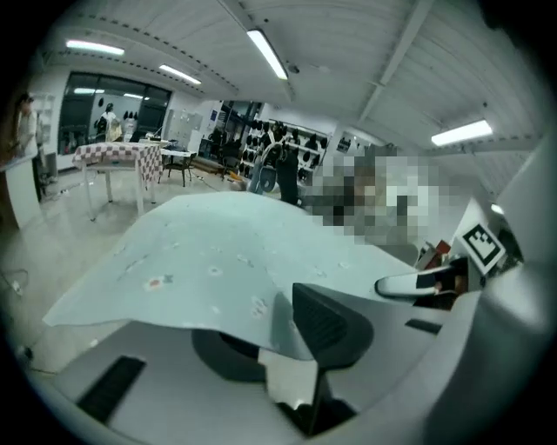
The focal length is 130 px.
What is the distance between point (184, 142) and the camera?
374.0cm

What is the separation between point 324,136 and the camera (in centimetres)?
251.8

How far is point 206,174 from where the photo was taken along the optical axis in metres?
3.51

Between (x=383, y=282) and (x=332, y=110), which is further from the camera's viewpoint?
(x=332, y=110)

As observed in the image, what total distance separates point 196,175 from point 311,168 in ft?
9.89

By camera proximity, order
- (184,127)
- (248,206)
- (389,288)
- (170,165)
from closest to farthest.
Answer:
1. (389,288)
2. (248,206)
3. (170,165)
4. (184,127)

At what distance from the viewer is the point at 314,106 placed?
2.83 m

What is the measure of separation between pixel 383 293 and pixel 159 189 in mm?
2864

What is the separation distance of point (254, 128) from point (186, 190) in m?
2.31

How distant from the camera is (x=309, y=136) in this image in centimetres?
271.9

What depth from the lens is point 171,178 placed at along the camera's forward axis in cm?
234.5

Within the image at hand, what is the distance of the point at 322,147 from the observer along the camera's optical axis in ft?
8.62

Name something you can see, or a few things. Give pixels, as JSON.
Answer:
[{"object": "cloth", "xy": [209, 253]}]

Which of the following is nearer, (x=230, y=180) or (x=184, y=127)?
(x=230, y=180)

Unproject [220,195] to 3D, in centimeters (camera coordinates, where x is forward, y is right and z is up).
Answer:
(50.3, -23.5, 10.2)

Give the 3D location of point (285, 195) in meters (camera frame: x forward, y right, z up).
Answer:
(1.397, 0.070, 0.271)

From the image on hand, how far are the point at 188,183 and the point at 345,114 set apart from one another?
413.5cm

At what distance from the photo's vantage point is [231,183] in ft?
9.42
